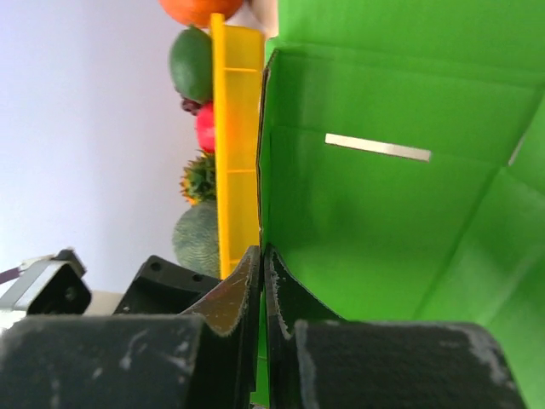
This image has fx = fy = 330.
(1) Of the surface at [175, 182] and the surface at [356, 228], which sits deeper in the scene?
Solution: surface at [175, 182]
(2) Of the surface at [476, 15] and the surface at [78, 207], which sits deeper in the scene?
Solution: surface at [78, 207]
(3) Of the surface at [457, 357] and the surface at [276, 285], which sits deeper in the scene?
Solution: surface at [276, 285]
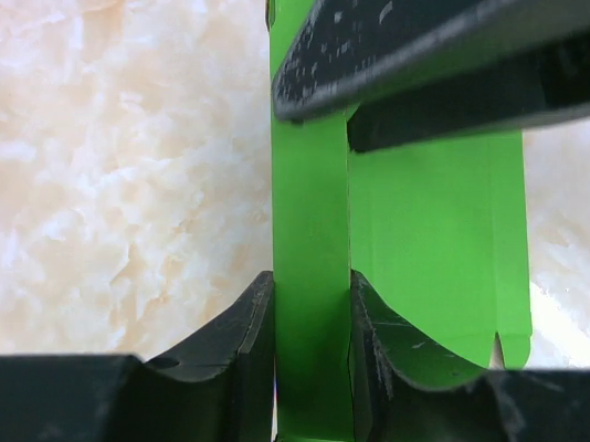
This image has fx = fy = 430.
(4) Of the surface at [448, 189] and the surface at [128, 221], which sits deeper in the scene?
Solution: surface at [128, 221]
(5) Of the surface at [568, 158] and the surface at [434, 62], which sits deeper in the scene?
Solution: surface at [568, 158]
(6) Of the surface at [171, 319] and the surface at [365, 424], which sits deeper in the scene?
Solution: surface at [171, 319]
